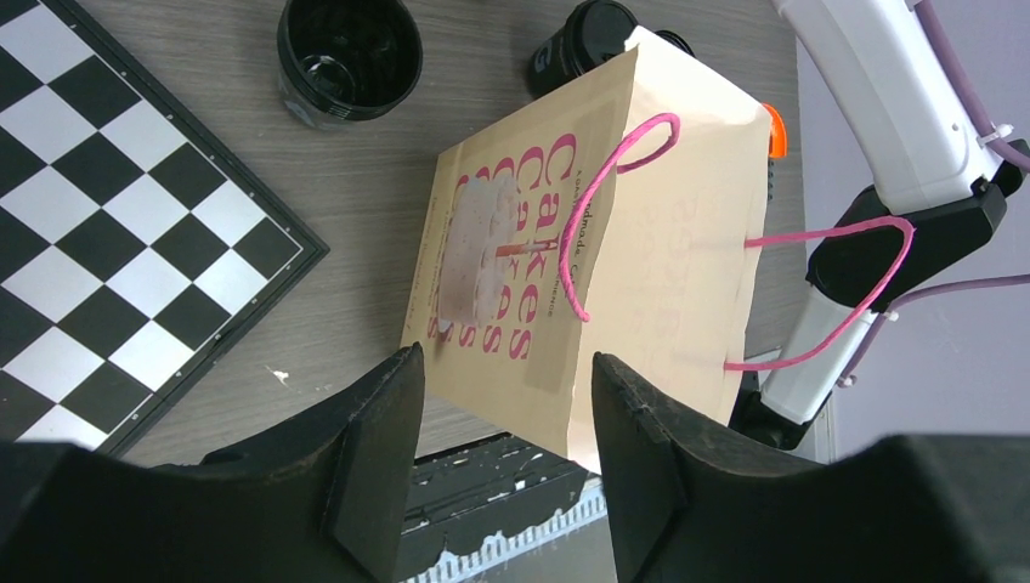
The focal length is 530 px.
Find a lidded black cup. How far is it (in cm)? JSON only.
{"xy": [584, 37], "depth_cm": 45.2}
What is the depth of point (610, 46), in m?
0.467
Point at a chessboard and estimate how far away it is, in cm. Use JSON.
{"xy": [108, 207], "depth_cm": 34.5}
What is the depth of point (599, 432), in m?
0.131
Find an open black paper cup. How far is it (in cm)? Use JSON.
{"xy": [349, 55], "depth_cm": 40.8}
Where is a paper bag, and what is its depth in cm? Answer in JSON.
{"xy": [571, 232], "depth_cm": 25.2}
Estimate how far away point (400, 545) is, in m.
0.477
